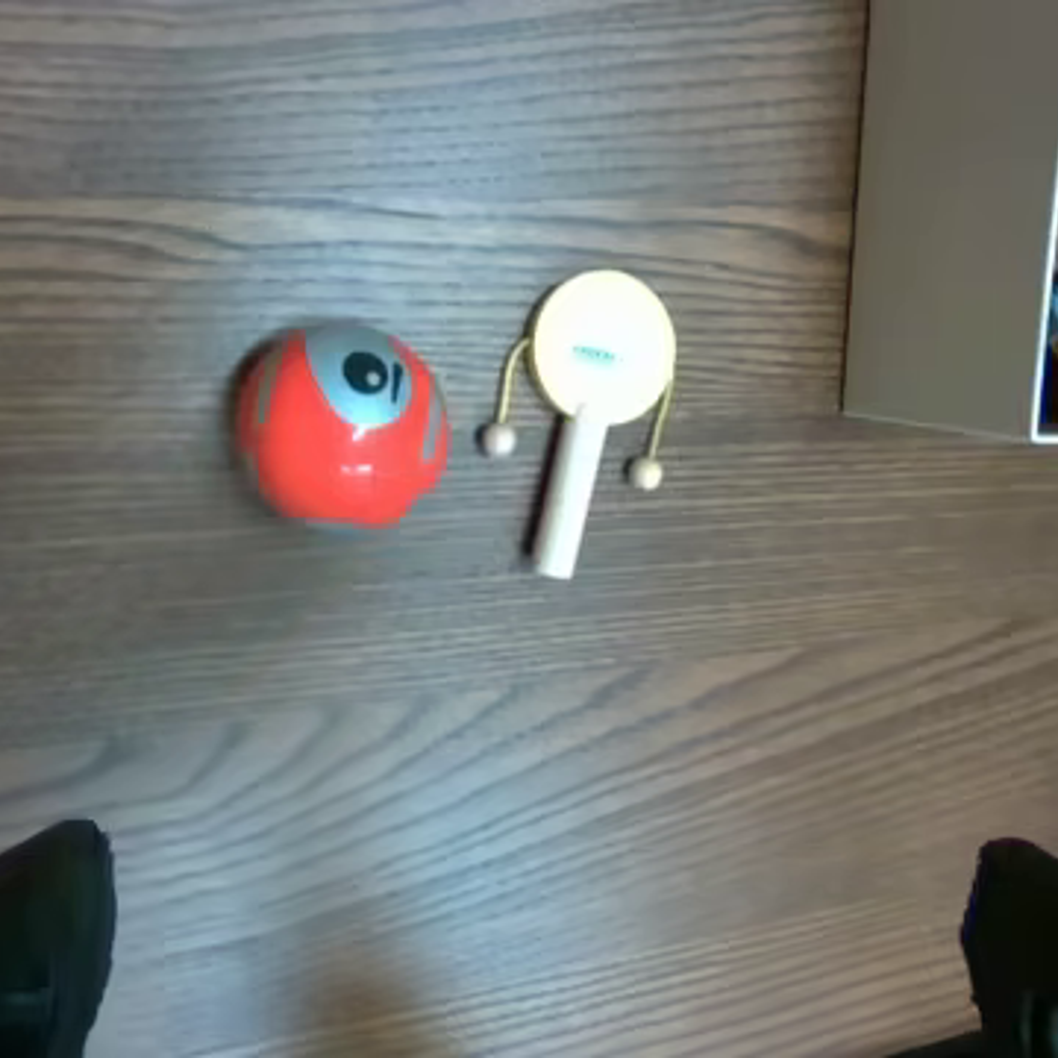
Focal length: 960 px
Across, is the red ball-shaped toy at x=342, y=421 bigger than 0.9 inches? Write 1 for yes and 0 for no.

1

